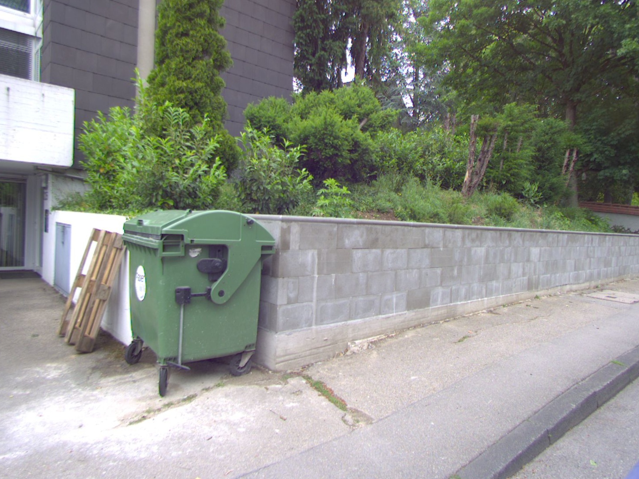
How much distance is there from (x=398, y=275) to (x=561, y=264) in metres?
5.07

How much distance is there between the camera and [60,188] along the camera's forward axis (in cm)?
792

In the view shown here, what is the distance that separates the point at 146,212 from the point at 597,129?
19188mm

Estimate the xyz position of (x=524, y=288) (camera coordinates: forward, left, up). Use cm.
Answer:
(758, -354, -82)

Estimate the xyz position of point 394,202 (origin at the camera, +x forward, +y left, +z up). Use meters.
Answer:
(8.27, -1.43, 0.68)

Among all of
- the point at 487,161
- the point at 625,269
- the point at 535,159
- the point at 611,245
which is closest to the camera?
the point at 611,245

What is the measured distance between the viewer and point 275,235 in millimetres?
3865

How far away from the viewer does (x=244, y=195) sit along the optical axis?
5.86 meters

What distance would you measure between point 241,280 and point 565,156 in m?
15.3

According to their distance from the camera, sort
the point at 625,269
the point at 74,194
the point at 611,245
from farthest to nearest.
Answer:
the point at 625,269, the point at 611,245, the point at 74,194

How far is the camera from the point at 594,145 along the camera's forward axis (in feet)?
57.8

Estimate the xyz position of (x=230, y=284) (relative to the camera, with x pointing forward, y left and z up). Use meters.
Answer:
(3.60, 0.73, -0.36)

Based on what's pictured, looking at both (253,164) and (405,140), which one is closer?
(253,164)

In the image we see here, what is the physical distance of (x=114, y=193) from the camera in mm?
6332

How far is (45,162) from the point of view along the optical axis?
24.2ft

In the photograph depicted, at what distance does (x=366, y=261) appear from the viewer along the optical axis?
484 centimetres

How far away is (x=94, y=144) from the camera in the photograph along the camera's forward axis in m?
7.03

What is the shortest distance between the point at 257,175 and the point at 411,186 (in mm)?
4492

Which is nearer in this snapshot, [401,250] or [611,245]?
[401,250]

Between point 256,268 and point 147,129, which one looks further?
point 147,129

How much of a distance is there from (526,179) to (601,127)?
746 centimetres

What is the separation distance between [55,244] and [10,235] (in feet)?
9.73

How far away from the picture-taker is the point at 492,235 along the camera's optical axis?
6.70m
